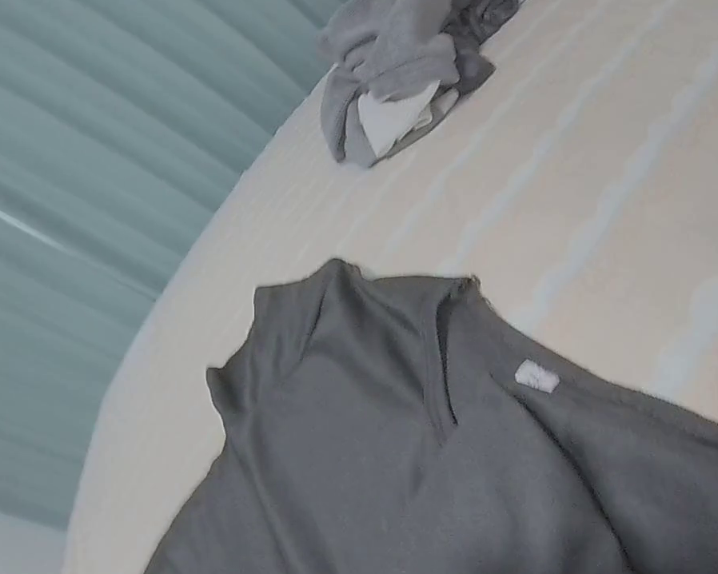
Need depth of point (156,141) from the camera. ~152.1 cm.
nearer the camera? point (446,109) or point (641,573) Point (641,573).
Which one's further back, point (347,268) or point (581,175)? Point (347,268).
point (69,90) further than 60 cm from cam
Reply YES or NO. YES.
